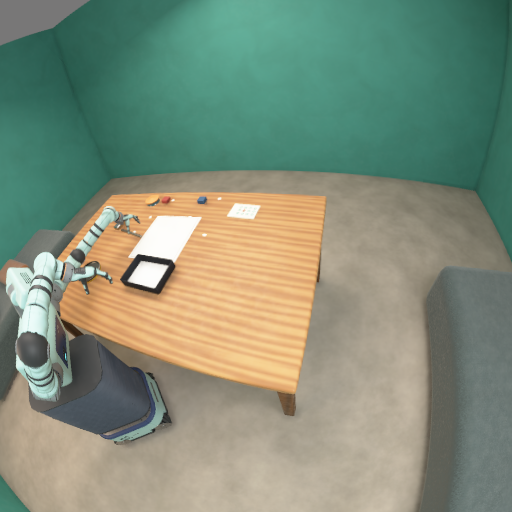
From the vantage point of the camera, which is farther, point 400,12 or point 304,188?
point 304,188

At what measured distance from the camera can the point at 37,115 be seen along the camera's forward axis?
236.2 cm

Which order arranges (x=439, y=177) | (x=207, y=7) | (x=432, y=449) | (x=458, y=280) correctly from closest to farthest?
1. (x=432, y=449)
2. (x=458, y=280)
3. (x=207, y=7)
4. (x=439, y=177)

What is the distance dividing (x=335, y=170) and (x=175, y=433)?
307.5cm

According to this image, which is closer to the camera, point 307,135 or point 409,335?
point 409,335

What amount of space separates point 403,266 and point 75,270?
2.166 meters

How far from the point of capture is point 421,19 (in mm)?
1397

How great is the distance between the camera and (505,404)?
2.399ft

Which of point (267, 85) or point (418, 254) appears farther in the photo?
point (267, 85)

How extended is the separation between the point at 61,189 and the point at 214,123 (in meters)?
2.457

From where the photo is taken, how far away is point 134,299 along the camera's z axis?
3.761 feet

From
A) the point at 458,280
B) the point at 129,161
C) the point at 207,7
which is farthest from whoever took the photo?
the point at 129,161

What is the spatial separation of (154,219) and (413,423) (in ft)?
6.663

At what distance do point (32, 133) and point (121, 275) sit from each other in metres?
3.098

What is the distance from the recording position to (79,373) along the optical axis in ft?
2.946

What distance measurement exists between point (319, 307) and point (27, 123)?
4112 millimetres

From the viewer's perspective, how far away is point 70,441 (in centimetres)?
124.6

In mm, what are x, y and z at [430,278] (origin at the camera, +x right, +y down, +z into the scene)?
(1407, 181, 1803)

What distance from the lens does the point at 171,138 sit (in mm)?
3210

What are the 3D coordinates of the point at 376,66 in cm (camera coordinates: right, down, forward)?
(118.8, -186.9, 194.1)

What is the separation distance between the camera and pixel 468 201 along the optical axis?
2.362 metres

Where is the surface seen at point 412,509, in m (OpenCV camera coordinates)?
(0.858, 1.390, 0.773)

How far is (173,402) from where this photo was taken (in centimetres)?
146.7
